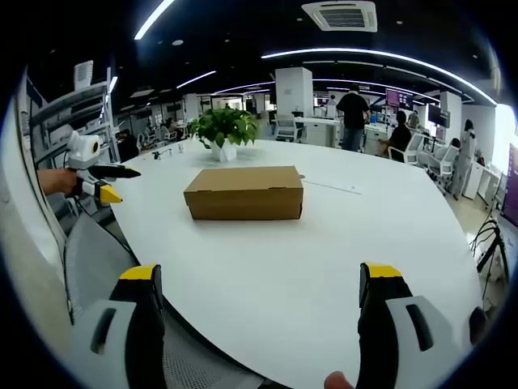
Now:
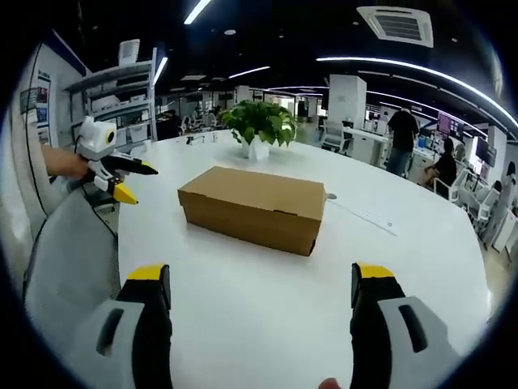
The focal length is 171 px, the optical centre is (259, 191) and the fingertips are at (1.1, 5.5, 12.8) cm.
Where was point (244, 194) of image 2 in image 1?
[241, 183]
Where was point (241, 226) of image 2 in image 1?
[243, 208]
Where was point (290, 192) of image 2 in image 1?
[274, 175]
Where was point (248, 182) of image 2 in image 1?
[237, 175]
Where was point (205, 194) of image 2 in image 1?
[210, 189]
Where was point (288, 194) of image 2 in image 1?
[273, 177]
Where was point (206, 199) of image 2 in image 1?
[212, 193]
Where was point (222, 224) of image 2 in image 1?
[223, 212]
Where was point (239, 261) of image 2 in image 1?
[242, 236]
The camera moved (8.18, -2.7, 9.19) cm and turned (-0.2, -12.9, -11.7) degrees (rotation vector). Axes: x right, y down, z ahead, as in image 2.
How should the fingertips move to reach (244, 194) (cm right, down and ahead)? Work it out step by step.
In image 1: (241, 183)
Lens distortion: small
Without the rotation = (241, 183) rotated by (0.2, 12.9, 11.7) degrees = (281, 183)
Parallax in x = 281 - 244 = 37 px
Pixels from centre = 281 - 259 = 22 px
Depth = (focal length × move right - pixels from centre × move ahead) / parallax = (171 × 8.18 - 22 × 9.19) / 37 = (1398.78 - 202.18) / 37 = 1196.6 / 37 = 32.3 cm
Right of the camera = (x - centre x) × depth / focal length = (244 - 259) × 32.3 / 171 = -2.8 cm
Down from the camera = (y - centre y) × depth / focal length = (194 - 191) × 32.3 / 171 = 0.6 cm
From the fingertips = (right, down, depth) - fingertips = (-2.8, 0.6, 32.3) - (1.1, 5.5, 12.8) = (-3.9, -4.9, 19.5) cm
Between the fingers? no
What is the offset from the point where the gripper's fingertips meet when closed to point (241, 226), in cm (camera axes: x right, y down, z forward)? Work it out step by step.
In image 1: (243, 208)
Lens distortion: small
Without the rotation = (243, 208) rotated by (0.2, 12.9, 11.7) degrees = (278, 208)
Parallax in x = 278 - 241 = 37 px
Pixels from centre = 278 - 259 = 19 px
Depth = (focal length × move right - pixels from centre × move ahead) / parallax = (171 × 8.18 - 19 × 9.19) / 37 = (1398.78 - 174.61) / 37 = 1224.17 / 37 = 33.1 cm
Right of the camera = (x - centre x) × depth / focal length = (241 - 259) × 33.1 / 171 = -3.5 cm
Down from the camera = (y - centre y) × depth / focal length = (226 - 191) × 33.1 / 171 = 6.8 cm
From the fingertips = (right, down, depth) - fingertips = (-3.5, 6.8, 33.1) - (1.1, 5.5, 12.8) = (-4.6, 1.3, 20.3) cm
Between the fingers? no
